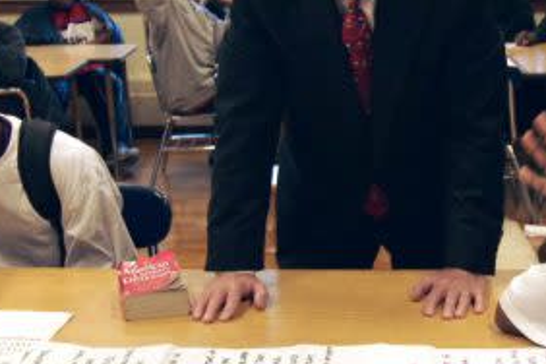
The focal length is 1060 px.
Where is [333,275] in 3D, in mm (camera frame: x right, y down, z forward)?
(95, 146, 1653)

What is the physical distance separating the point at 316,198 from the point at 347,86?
266mm

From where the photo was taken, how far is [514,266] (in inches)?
94.9

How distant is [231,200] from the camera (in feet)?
5.63

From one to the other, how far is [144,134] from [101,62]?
4.42ft

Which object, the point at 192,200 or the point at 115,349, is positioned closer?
the point at 115,349

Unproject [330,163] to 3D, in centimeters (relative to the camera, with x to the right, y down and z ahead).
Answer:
(10, -3, 184)

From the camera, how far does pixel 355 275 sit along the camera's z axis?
1654 mm

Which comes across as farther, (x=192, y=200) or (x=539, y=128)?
(x=192, y=200)

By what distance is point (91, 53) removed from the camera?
5.84 m

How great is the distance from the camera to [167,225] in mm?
2207

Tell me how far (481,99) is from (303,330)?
524mm

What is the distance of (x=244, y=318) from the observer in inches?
58.9

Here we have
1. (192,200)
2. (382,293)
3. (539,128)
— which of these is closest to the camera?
(539,128)

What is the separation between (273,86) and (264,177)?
156mm

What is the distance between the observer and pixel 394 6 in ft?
5.52

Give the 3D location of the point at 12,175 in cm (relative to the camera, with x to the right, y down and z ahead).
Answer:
(-47, -1, 199)

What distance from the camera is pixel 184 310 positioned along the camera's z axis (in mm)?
1513

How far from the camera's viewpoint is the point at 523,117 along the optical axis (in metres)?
6.52

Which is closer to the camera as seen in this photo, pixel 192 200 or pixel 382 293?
pixel 382 293

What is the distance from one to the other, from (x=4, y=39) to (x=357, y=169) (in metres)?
3.25

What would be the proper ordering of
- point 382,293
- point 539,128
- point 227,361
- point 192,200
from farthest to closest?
point 192,200 → point 382,293 → point 227,361 → point 539,128

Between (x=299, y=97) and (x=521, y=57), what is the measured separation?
13.2ft
